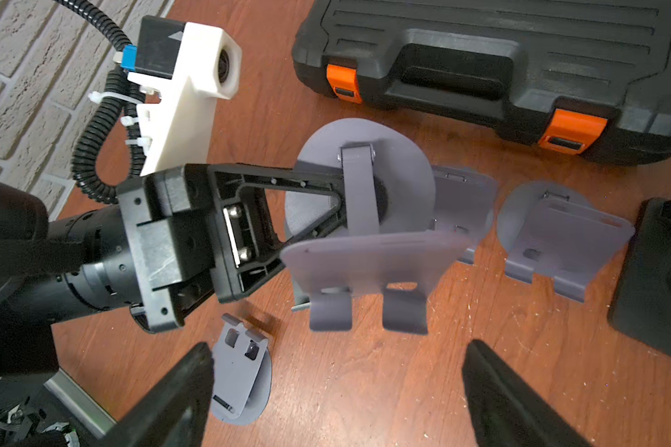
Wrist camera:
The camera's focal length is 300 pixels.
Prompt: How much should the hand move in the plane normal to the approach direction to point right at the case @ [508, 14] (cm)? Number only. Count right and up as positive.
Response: +15.4, +9.5

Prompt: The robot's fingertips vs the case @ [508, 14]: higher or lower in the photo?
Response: lower

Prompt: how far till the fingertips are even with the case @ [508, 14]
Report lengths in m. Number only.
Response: 0.258

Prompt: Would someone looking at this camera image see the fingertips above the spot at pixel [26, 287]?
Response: no

